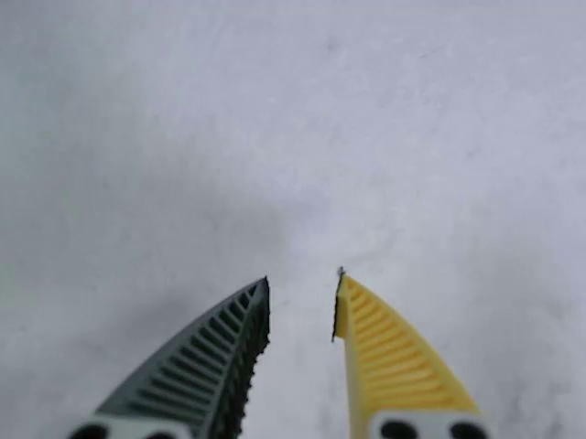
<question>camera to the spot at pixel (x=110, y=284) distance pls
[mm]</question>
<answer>~140 millimeters</answer>
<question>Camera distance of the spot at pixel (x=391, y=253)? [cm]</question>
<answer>~15.3 centimeters</answer>
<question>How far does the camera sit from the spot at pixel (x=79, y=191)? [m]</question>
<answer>~0.141 meters</answer>
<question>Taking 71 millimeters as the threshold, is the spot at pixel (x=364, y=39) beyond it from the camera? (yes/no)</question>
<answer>yes</answer>
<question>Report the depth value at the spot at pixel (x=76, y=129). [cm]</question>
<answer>~14.4 centimeters</answer>
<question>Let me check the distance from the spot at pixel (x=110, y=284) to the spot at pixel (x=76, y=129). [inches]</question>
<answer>~2.2 inches</answer>
